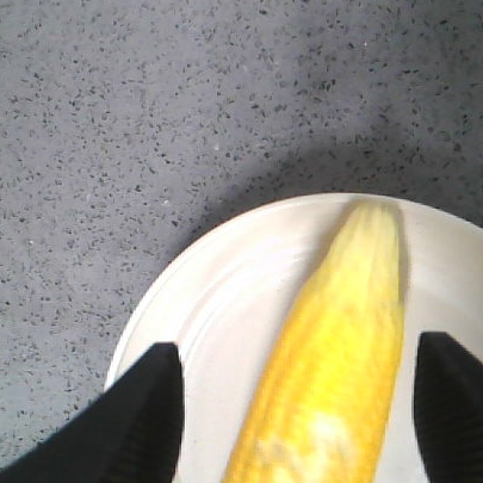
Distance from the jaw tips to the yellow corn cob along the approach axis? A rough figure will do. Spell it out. Three centimetres.
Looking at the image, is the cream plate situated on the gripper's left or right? Left.
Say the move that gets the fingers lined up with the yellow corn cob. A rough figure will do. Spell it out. Left: zero centimetres, then down: six centimetres.
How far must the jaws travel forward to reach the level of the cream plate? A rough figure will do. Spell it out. Ten centimetres.
